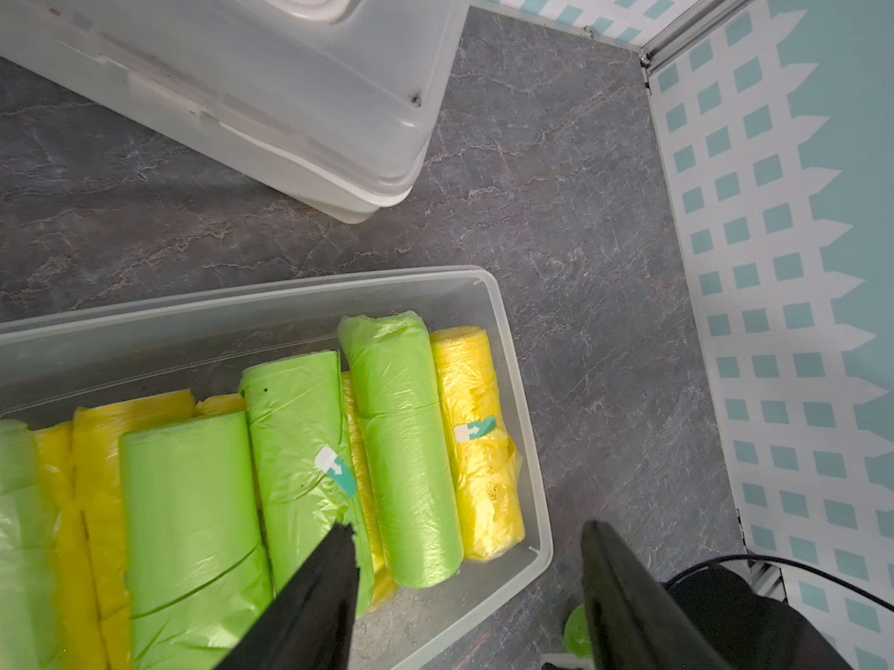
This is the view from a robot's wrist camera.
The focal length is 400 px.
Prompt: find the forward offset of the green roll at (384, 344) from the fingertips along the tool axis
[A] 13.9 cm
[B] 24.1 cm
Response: A

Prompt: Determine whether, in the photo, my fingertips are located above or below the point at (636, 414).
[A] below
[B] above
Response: A

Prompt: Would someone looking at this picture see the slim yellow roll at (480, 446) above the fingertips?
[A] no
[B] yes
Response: B

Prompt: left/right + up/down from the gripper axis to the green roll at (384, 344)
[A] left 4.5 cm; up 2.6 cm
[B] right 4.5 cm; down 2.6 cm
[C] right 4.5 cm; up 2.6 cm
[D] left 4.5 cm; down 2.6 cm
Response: D

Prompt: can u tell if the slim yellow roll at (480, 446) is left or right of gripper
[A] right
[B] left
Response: A

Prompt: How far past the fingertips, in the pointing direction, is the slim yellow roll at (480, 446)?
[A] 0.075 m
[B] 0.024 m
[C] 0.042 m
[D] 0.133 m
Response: D

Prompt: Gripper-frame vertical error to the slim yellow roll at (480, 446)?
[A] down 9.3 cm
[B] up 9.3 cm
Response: A

